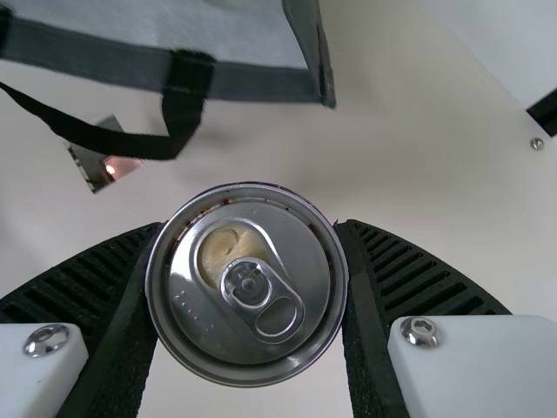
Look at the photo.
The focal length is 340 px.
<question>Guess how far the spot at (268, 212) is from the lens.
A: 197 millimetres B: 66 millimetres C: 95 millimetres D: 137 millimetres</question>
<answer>C</answer>
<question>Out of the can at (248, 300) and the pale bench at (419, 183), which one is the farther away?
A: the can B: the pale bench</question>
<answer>B</answer>
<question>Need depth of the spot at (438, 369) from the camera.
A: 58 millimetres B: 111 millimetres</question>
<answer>A</answer>
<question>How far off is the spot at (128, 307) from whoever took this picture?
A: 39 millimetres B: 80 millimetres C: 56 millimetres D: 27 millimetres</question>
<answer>B</answer>
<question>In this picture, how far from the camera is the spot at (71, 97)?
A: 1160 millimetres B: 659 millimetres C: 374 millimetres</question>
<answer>C</answer>
